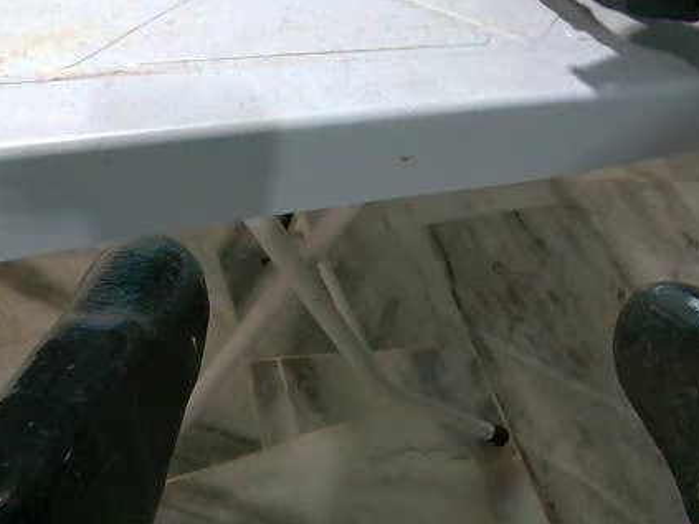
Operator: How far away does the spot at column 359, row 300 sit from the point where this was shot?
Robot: 102.3 cm
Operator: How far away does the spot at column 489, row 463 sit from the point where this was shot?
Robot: 90.1 cm
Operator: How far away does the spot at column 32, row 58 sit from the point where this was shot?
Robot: 20.1 cm
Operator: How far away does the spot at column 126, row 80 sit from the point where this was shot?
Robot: 20.0 cm
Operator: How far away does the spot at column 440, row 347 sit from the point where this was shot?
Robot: 99.8 cm
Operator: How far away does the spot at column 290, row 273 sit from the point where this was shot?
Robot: 60.9 cm
